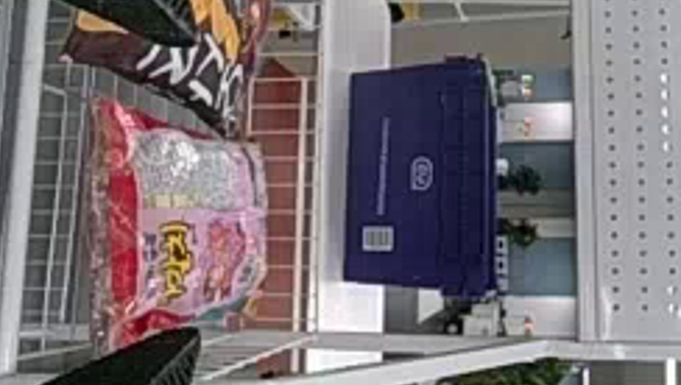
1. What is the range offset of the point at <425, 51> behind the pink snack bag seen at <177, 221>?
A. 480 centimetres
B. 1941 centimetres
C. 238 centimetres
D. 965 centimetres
C
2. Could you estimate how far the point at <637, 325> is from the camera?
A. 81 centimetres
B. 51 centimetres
B
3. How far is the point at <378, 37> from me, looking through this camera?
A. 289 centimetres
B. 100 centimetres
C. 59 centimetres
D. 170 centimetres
D
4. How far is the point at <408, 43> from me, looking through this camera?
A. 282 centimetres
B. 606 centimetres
A
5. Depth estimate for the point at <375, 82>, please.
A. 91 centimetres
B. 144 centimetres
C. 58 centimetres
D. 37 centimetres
B
